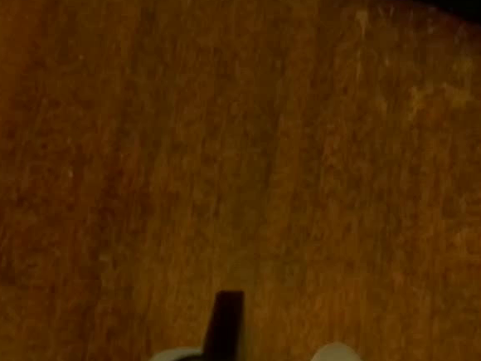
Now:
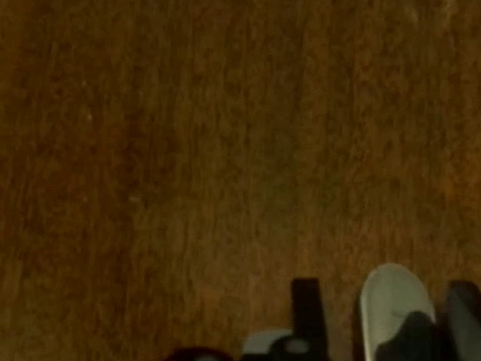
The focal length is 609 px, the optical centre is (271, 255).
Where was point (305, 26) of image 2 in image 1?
[282, 106]
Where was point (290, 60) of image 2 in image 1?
[265, 137]
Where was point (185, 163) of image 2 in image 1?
[156, 227]
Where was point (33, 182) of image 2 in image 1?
[9, 232]
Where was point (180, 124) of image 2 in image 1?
[155, 190]
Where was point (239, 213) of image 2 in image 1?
[202, 281]
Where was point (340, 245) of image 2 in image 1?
[293, 319]
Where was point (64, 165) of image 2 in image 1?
[41, 219]
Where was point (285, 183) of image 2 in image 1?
[248, 256]
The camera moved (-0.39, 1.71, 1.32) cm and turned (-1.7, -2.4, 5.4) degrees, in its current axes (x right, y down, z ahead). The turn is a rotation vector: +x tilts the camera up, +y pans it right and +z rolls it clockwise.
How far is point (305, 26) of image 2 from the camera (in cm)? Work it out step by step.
Match in image 1: (282, 106)
Lens distortion: small
Corrected for the turn = (282, 106) rotated by (1.7, 2.4, -5.4) degrees = (293, 85)
Disparity in y = 85 - 26 = 59 px
Pixels from centre = 85 - 255 = -170 px
Depth = (focal length × move down - pixels from centre × move ahead) / disparity = (609 × 1.71 - (-170) × 1.32) / 59 = (1041.39 - (-224.4)) / 59 = 1265.79 / 59 = 21.5 cm
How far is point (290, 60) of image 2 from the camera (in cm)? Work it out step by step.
Match in image 1: (265, 137)
Lens distortion: small
Corrected for the turn = (265, 137) rotated by (1.7, 2.4, -5.4) degrees = (279, 118)
Disparity in y = 118 - 60 = 58 px
Pixels from centre = 118 - 255 = -137 px
Depth = (focal length × move down - pixels from centre × move ahead) / disparity = (609 × 1.71 - (-137) × 1.32) / 58 = (1041.39 - (-180.84)) / 58 = 1222.23 / 58 = 21.1 cm
